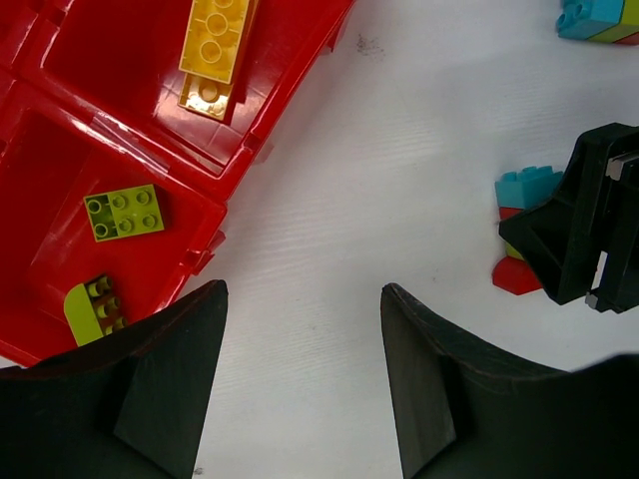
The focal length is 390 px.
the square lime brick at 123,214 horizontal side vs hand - Left.
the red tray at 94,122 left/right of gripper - Left.
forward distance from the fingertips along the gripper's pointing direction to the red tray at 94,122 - 9.1 centimetres.
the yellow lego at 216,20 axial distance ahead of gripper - 16.7 centimetres.
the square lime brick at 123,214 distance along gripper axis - 9.8 centimetres.
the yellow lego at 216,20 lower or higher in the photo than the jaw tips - Higher.
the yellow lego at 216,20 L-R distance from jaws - Left by 5.5 centimetres.
